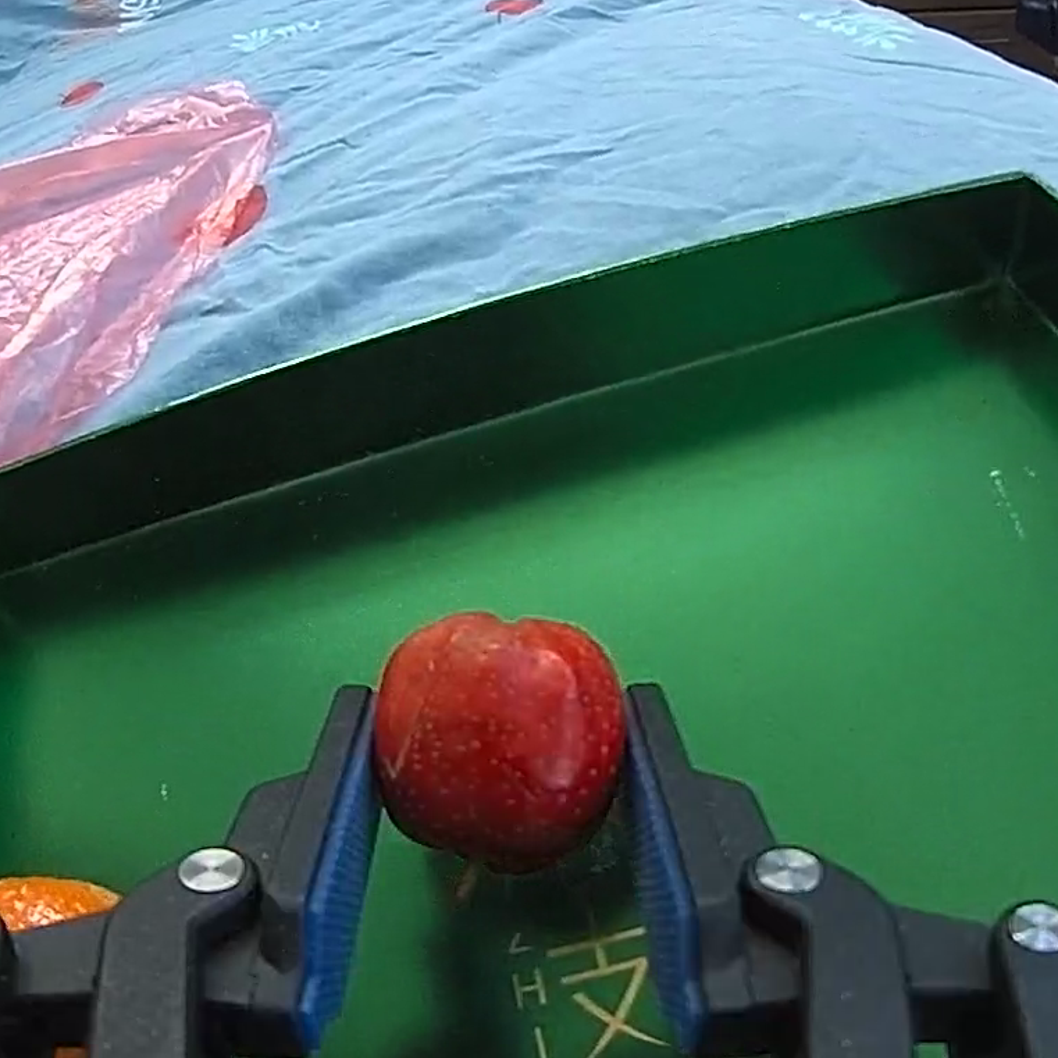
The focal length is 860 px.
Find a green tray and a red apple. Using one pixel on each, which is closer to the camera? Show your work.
Green tray: pixel (957, 548), depth ≈ 14.8 cm
Red apple: pixel (494, 718), depth ≈ 10.0 cm
Compare the depths: 10.0 < 14.8
Answer: red apple
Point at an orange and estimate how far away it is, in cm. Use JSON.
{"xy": [22, 905], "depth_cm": 9.6}
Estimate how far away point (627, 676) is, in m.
0.147
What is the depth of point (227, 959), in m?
0.069
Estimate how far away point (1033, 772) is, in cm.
11.4
